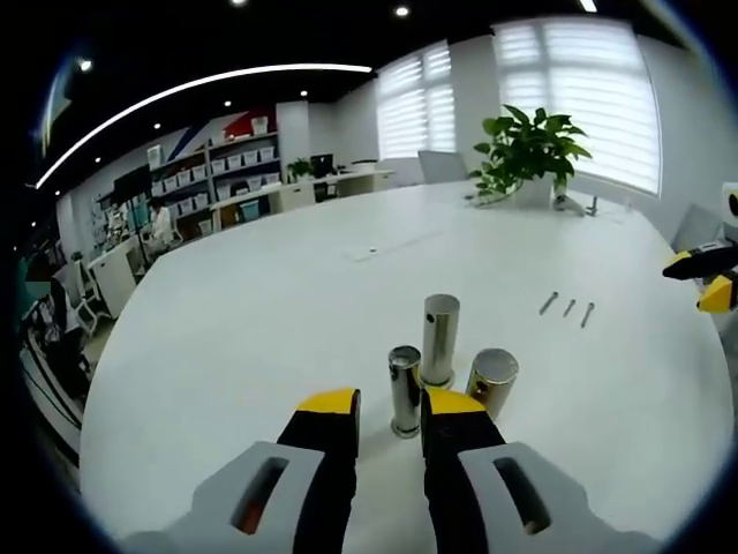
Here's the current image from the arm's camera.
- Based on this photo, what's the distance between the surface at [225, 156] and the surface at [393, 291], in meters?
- Somewhere around 5.233 m.
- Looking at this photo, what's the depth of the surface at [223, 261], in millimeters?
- I'd estimate 422 mm.
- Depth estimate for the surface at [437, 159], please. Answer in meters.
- Close to 1.268 m.
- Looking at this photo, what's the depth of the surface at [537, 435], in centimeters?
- I'd say 10.5 cm.
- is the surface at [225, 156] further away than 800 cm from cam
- no
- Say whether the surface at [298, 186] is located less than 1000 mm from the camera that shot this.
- no
